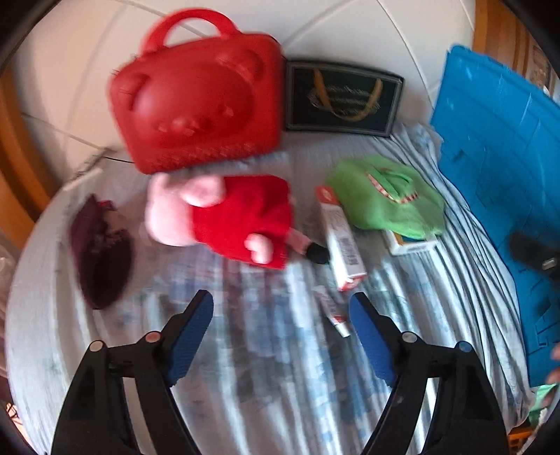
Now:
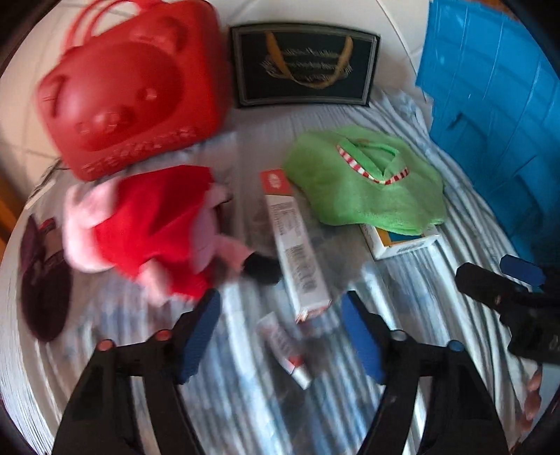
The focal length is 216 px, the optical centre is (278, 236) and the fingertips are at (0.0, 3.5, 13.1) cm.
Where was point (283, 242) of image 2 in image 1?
[335, 234]
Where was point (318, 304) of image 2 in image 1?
[360, 274]
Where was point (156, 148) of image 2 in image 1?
[221, 155]
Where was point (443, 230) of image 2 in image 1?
[441, 239]
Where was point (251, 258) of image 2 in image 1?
[312, 245]
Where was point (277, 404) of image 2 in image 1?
[326, 349]
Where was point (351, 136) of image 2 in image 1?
[376, 165]
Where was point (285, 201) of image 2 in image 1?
[334, 208]
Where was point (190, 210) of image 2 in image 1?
[286, 206]
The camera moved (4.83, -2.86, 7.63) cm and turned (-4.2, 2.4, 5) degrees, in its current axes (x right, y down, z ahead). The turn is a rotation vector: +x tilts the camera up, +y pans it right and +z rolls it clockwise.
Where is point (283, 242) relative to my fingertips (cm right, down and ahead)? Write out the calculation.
Same point in image 1: (335, 234)
Lens distortion: small
Corrected for the turn = (335, 234) rotated by (4.2, -2.4, -5) degrees = (325, 214)
Parallax in x = 325 - 283 = 42 px
Pixels from centre = 325 - 278 = 47 px
Depth = (focal length · move right - pixels from centre · move ahead) / parallax = (216 · 4.83 - 47 · 7.63) / 42 = (1043.28 - 358.61) / 42 = 684.67 / 42 = 16.3 cm
Right of the camera = (x - centre x) · depth / focal length = (283 - 278) · 16.3 / 216 = 0.4 cm
Down from the camera = (y - centre y) · depth / focal length = (242 - 236) · 16.3 / 216 = 0.5 cm
Offset = (right, down, depth) - fingertips = (0.4, 0.5, 16.3) - (0.0, 3.5, 13.1) = (0.4, -3.0, 3.2) cm
Between the fingers? no
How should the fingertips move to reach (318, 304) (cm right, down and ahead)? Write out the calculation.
Same point in image 1: (360, 274)
Lens distortion: small
Corrected for the turn = (360, 274) rotated by (4.2, -2.4, -5) degrees = (351, 251)
Parallax in y = 251 - 304 = -53 px
Pixels from centre = 251 - 236 = 15 px
Depth = (focal length · move down - pixels from centre · move ahead) / parallax = (216 · (-2.86) - 15 · 7.63) / (-53) = (-617.76 - 114.45) / (-53) = -732.21 / (-53) = 13.8 cm
Right of the camera ≈ 2.6 cm
Down from the camera ≈ 4.6 cm
Offset = (right, down, depth) - fingertips = (2.6, 4.6, 13.8) - (0.0, 3.5, 13.1) = (2.6, 1.1, 0.7) cm
Between the fingers? maybe
